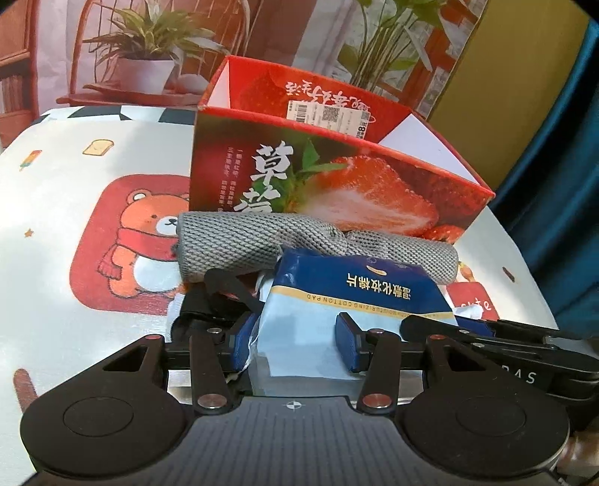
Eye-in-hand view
The camera depth at the rolled grey knit towel at [262, 243] is 21.4 cm.
The spot at [259, 175] has a depth from the camera of 20.8 cm.
Measured from the camera, the cartoon-print tablecloth at [75, 187] is 24.5 cm away.
Seen from the camera, the open red strawberry box at [337, 187] lies at a depth of 22.4 cm.
The camera depth at the spot at [146, 251] is 22.7 cm.
